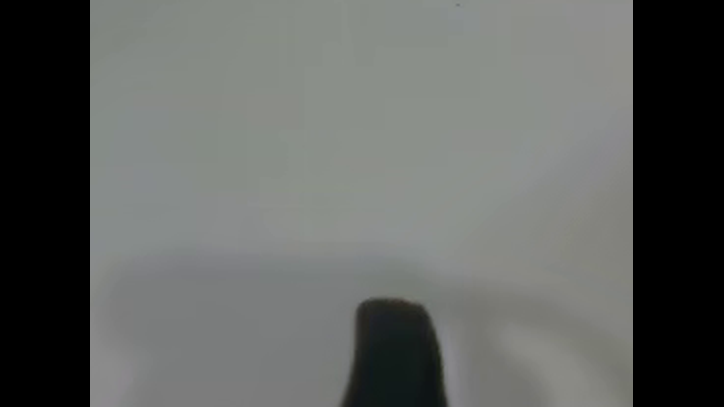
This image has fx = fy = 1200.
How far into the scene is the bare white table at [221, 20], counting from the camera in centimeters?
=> 40.1
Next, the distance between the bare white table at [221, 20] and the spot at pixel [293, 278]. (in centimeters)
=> 9.0
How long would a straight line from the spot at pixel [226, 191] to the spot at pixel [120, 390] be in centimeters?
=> 7.1
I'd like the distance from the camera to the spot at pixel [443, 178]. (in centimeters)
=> 39.4
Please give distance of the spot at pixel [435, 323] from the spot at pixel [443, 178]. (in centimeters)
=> 4.7
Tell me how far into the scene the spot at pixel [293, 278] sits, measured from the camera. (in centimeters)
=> 38.8
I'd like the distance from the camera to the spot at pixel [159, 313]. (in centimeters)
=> 38.5
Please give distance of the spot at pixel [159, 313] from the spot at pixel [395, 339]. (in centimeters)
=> 27.7
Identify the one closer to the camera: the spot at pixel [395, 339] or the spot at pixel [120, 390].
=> spot at pixel [395, 339]
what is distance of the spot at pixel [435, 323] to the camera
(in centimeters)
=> 38.7
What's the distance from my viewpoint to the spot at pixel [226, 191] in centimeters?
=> 39.1
